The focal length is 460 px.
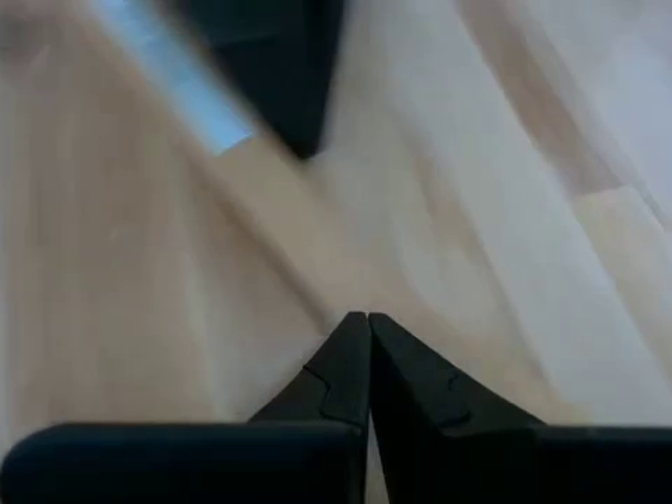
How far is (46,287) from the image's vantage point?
0.348 ft

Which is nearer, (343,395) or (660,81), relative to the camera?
(343,395)

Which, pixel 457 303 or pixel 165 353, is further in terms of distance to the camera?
pixel 457 303

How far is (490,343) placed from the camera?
0.435 ft

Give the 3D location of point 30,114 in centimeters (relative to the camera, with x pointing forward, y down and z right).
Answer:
(12.5, -3.9, -8.6)

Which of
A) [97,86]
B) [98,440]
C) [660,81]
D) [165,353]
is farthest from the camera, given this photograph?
[660,81]

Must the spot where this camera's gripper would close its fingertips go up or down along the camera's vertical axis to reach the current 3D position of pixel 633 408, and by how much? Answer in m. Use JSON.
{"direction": "down", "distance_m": 0.027}

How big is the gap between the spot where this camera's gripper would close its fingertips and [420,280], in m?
0.033

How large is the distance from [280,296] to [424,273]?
4.4 centimetres

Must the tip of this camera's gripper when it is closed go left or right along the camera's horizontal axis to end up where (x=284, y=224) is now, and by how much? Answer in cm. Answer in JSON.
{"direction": "left", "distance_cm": 2.3}

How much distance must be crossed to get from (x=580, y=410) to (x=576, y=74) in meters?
0.148

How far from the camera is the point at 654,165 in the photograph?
18.9cm

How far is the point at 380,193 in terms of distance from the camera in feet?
0.478

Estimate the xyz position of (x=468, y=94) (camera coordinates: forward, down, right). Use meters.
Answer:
(0.178, -0.061, 0.051)

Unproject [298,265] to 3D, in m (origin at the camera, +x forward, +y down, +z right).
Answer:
(0.127, 0.004, -0.010)

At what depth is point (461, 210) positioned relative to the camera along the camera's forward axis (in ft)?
0.496

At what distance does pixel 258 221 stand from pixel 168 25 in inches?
2.62

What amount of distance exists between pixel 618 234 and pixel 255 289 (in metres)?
0.133

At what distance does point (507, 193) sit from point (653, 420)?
0.082 metres

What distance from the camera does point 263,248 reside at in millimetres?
126

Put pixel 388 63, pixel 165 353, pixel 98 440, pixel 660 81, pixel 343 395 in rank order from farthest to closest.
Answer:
1. pixel 660 81
2. pixel 388 63
3. pixel 165 353
4. pixel 343 395
5. pixel 98 440

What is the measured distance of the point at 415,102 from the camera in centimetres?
16.8

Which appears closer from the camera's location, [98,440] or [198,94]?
[98,440]

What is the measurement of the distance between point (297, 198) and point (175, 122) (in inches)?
1.72

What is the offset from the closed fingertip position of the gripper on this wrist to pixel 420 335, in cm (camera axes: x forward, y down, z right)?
(1.9, 0.4, 1.6)

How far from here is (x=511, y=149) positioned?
17.1 centimetres

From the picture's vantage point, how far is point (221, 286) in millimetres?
118
